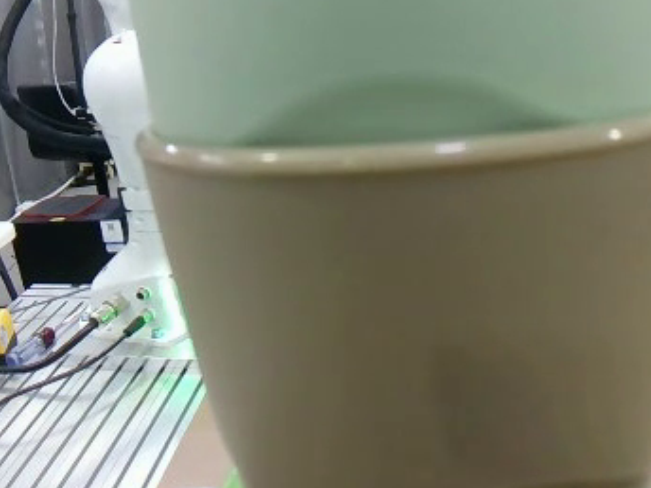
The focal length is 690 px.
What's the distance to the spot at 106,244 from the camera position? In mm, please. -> Roughly 2270 millimetres.
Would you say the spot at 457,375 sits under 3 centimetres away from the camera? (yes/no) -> No.
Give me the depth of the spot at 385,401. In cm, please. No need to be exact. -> Roughly 7 centimetres.
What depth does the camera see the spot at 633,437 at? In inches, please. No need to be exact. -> Roughly 3 inches.
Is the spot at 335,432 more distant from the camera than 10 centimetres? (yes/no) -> No.
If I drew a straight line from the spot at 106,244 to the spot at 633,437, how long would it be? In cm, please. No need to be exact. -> Roughly 234 centimetres.
